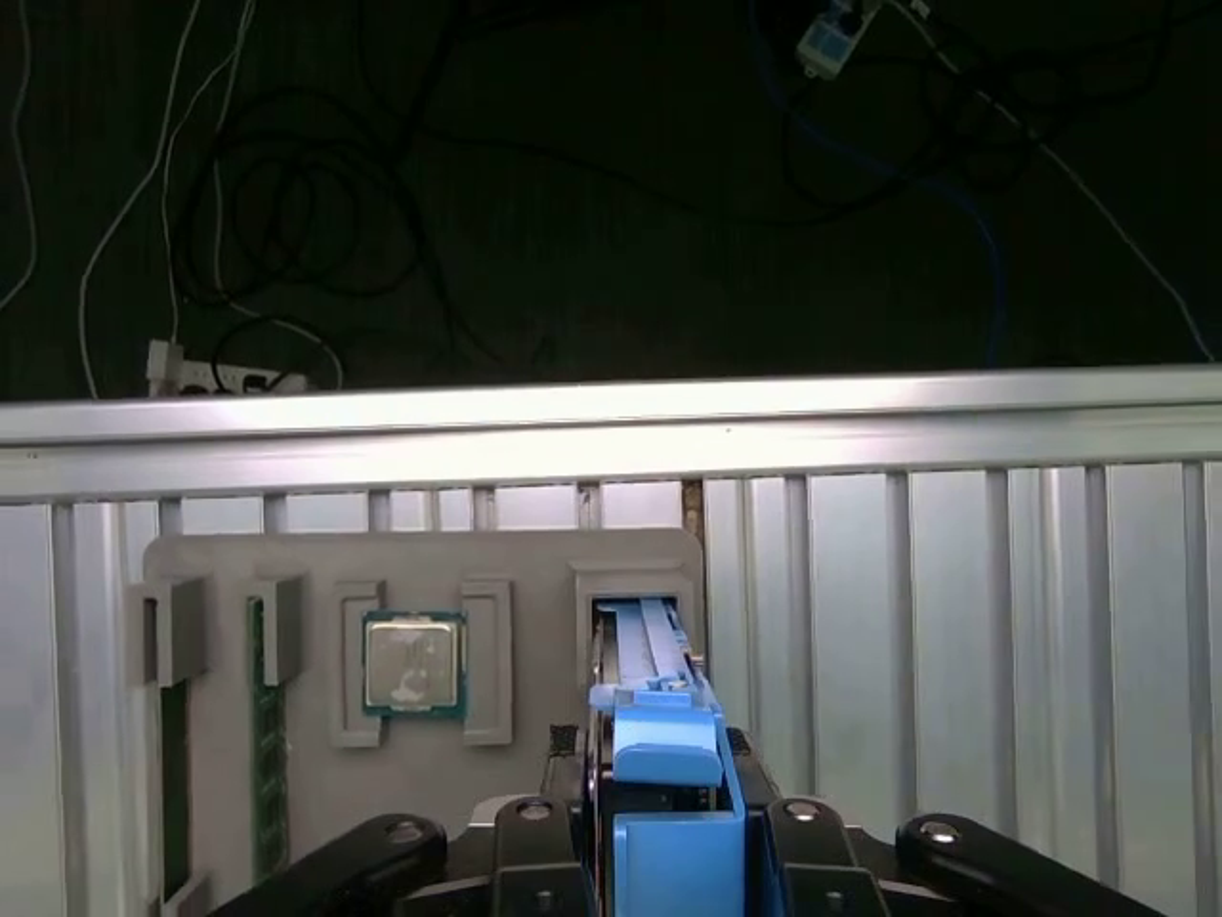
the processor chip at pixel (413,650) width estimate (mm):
34
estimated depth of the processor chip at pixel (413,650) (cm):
27
